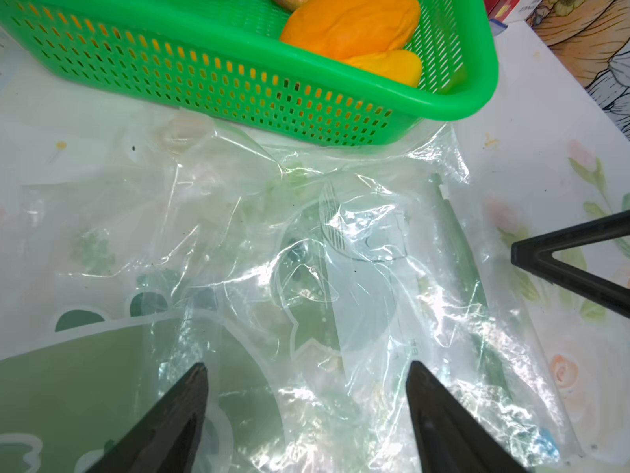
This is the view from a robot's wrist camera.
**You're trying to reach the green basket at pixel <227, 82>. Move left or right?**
Left

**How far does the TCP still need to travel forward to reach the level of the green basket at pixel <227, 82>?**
14.4cm

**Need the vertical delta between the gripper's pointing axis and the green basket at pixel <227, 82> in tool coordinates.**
9.0cm up

